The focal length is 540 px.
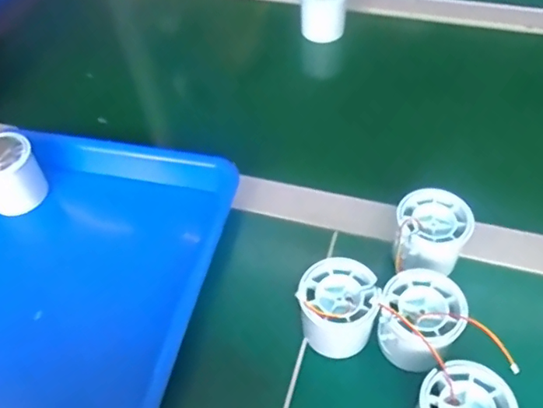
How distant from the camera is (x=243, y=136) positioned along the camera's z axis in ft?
3.916

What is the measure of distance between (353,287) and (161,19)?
662 mm

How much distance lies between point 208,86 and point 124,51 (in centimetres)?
21.3

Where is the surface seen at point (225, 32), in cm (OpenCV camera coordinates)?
(-8.5, -31.3, 99.1)

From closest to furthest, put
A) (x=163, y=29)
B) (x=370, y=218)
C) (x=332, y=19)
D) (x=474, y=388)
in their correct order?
(x=474, y=388)
(x=370, y=218)
(x=332, y=19)
(x=163, y=29)

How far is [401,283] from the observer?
14.96 inches

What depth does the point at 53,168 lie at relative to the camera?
0.500m

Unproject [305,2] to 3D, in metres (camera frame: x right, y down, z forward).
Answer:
(0.038, -0.228, 0.616)

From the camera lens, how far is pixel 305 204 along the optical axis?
0.484m

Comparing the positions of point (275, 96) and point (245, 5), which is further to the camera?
point (275, 96)

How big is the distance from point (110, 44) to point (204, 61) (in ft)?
0.681

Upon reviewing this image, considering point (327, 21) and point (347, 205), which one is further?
point (327, 21)

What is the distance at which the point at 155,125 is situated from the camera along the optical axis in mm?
1078

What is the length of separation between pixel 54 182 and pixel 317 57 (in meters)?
0.350

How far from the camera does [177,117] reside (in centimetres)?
108.6

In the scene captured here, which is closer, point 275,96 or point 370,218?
point 370,218

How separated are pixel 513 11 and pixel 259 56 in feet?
1.773

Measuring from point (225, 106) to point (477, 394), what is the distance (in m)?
0.878

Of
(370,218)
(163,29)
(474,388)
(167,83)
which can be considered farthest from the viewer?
(167,83)

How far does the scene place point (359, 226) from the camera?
1.539 ft

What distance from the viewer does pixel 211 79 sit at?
41.71 inches

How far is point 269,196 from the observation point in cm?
48.3

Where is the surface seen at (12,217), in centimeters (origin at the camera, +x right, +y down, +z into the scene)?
(-23.6, 1.2, 49.4)
